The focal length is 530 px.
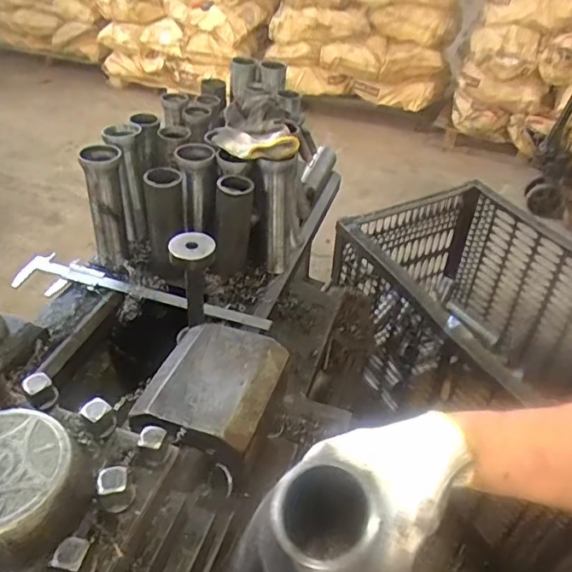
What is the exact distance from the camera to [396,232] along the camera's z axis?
1.508m

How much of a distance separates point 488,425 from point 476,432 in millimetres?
13

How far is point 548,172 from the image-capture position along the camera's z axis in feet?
8.412

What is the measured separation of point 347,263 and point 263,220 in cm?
64.8

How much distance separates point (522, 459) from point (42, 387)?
33.2 cm

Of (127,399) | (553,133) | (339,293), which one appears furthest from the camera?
(553,133)

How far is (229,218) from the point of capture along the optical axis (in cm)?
75.3

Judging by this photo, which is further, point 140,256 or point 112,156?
point 140,256

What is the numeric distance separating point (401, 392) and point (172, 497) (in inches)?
45.03

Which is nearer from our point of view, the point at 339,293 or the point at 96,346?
the point at 96,346

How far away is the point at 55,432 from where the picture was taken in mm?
326

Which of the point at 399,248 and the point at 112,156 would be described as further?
the point at 399,248

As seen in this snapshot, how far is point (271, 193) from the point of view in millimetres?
765

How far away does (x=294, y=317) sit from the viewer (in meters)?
0.888

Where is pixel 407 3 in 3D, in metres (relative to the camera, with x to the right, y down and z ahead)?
(0.589, -1.366, 2.558)

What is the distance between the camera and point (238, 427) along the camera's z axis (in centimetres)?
48.1

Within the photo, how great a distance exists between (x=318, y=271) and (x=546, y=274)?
3.279 feet

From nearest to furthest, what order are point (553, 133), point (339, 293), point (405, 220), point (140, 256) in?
point (140, 256) < point (339, 293) < point (405, 220) < point (553, 133)

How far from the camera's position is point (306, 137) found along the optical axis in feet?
2.879

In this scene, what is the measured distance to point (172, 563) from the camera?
40.8 cm

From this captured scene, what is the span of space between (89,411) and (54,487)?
0.219 feet

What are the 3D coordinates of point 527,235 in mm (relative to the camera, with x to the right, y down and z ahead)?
(646, -136, 1414)

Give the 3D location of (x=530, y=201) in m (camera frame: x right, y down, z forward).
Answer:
(1.238, -0.426, 2.674)
